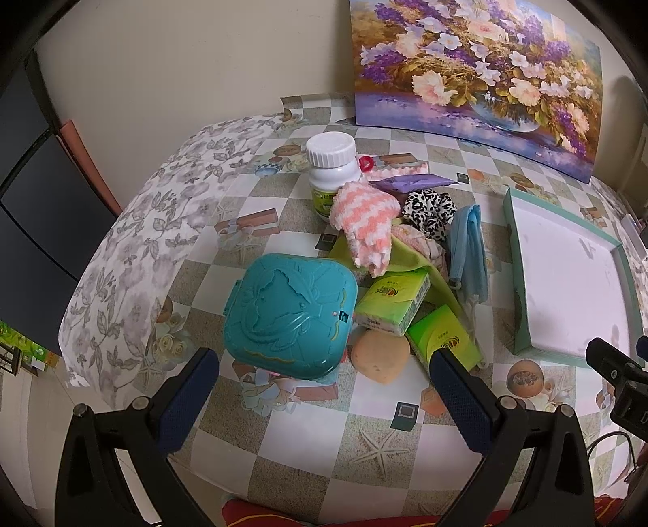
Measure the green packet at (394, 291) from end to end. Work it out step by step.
Actual span ~ 5.8 cm
Opposite edges: (375, 329), (406, 271)
Span in pixels = sqrt((406 - 375)**2 + (329 - 271)**2) = 66 px
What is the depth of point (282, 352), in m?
0.140
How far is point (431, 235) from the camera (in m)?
0.236
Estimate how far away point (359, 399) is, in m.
0.197
